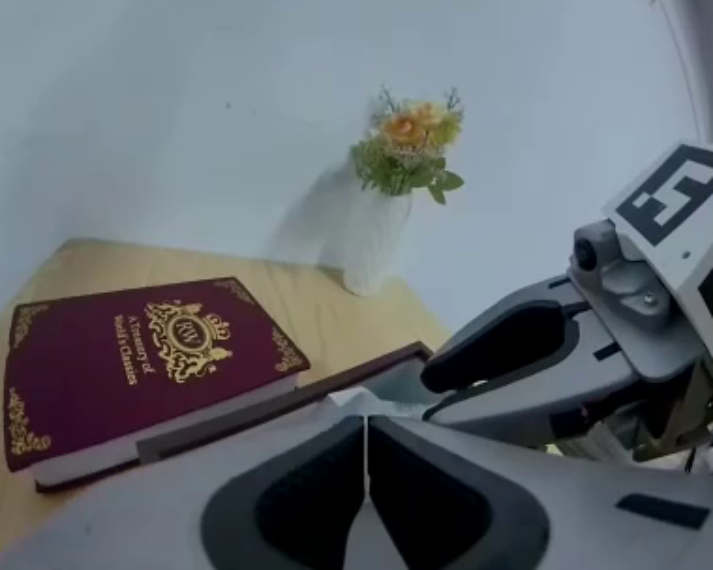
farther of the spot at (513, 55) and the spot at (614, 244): the spot at (513, 55)
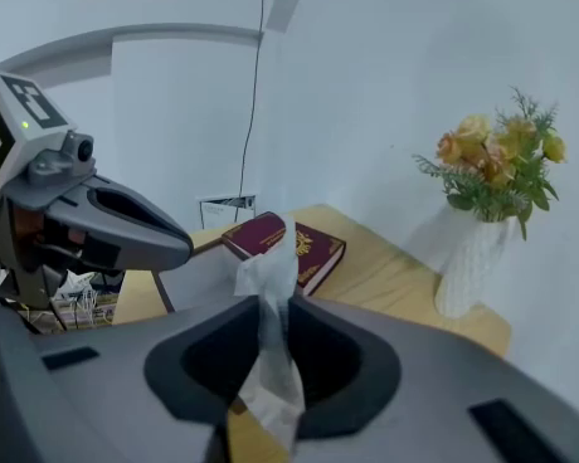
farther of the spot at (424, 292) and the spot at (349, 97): the spot at (349, 97)
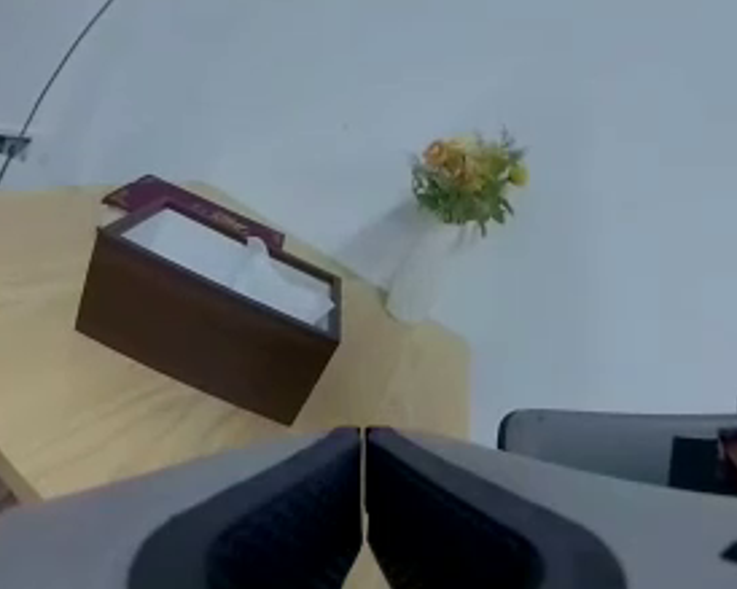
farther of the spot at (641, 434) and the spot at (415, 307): the spot at (415, 307)
